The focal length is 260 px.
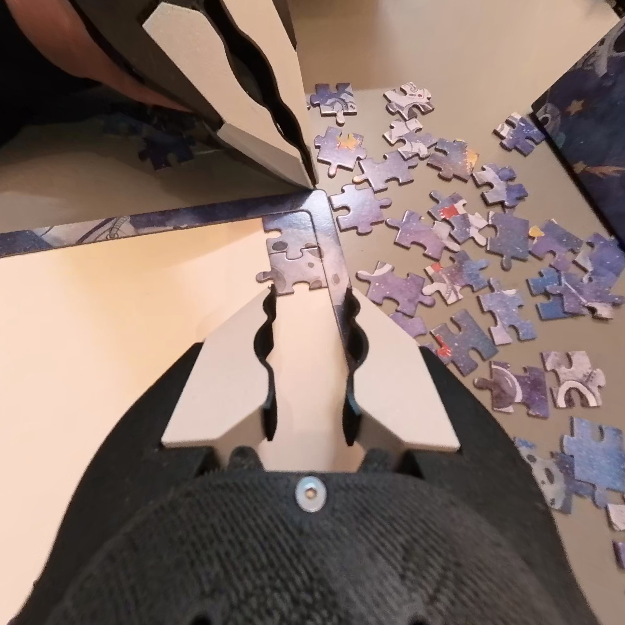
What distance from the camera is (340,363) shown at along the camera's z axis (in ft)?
0.485

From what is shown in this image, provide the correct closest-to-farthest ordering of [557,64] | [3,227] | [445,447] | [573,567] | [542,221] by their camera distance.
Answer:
[445,447] < [573,567] < [3,227] < [542,221] < [557,64]

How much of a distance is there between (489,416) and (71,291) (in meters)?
0.204

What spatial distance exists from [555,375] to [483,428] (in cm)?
13.3

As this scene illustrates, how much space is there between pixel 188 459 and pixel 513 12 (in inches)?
16.33

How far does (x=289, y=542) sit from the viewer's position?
44 mm

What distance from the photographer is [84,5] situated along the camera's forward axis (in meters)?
0.094

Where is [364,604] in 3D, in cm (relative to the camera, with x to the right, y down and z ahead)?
(0.8, 4.2, 3.8)

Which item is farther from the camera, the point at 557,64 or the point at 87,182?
the point at 557,64

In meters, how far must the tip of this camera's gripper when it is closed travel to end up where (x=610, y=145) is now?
0.220

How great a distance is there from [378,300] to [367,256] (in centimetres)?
3.0

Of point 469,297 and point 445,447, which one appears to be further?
point 469,297

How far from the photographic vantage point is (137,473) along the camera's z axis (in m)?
0.056

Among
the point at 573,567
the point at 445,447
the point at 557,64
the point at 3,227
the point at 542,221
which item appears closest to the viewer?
the point at 445,447

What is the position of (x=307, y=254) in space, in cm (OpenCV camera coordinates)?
(-0.3, -3.6, 16.4)

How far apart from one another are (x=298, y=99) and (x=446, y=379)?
0.161 m

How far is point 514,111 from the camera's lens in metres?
0.207

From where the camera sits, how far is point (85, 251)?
0.156m

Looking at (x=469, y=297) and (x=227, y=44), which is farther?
(x=469, y=297)

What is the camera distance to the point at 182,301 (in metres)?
0.152

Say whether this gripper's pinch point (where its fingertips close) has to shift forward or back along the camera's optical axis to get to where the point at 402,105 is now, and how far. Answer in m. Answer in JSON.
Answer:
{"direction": "forward", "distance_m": 0.049}

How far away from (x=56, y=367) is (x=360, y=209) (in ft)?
0.646

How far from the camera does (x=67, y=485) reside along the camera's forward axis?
12.4 cm

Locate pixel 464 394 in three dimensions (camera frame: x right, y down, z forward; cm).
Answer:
(4.3, 2.3, 7.5)

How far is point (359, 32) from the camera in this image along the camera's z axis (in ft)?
0.726

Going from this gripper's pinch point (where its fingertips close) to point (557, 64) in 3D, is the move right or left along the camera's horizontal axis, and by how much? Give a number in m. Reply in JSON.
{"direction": "right", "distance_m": 0.210}

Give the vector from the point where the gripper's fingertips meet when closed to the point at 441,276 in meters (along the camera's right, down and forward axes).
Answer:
(0.081, -0.008, 0.013)
